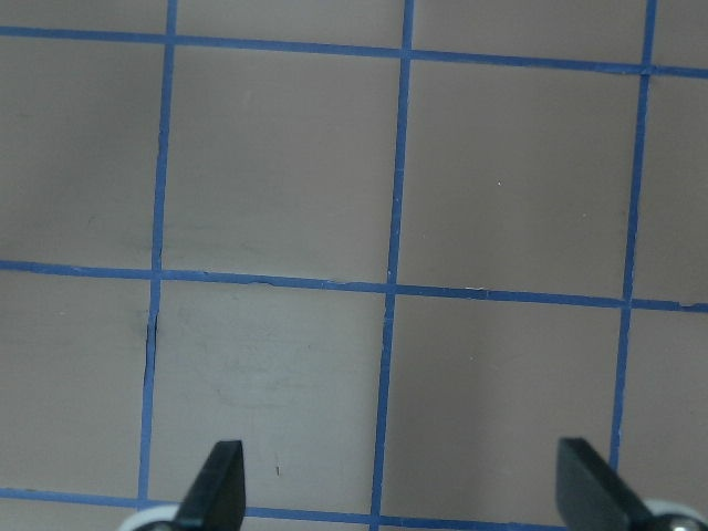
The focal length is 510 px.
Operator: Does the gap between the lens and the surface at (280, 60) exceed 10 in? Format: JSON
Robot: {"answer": true}
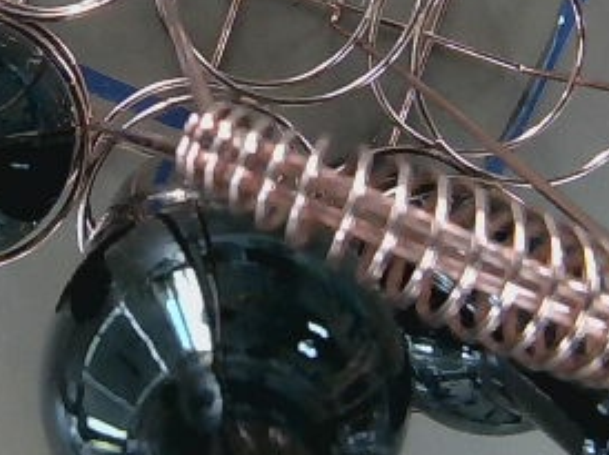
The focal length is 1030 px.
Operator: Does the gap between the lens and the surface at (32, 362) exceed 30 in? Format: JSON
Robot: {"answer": false}
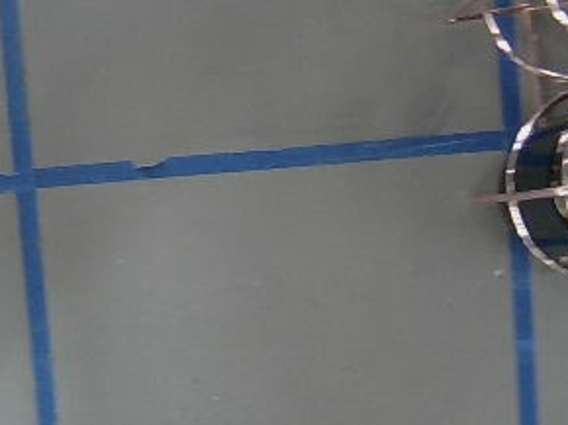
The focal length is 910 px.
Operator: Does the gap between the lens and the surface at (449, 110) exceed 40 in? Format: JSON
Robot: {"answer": false}
